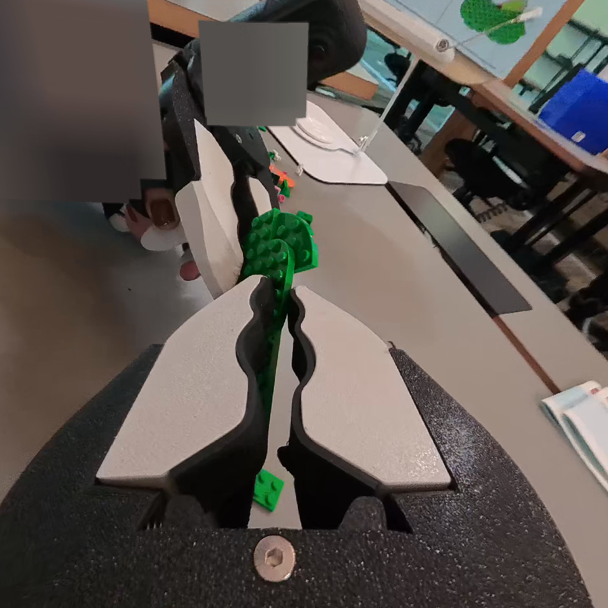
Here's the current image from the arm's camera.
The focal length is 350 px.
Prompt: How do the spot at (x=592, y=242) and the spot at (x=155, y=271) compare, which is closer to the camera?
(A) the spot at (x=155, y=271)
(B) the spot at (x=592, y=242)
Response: (A) the spot at (x=155, y=271)

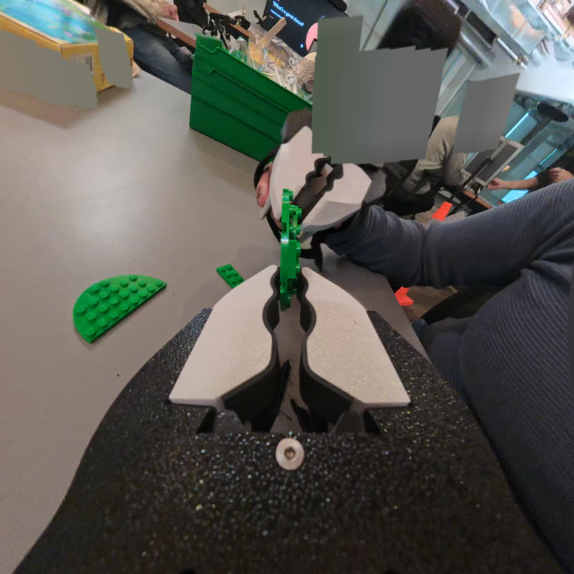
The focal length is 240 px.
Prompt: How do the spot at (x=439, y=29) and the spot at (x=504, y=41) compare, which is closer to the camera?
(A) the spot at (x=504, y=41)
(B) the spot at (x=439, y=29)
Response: (B) the spot at (x=439, y=29)

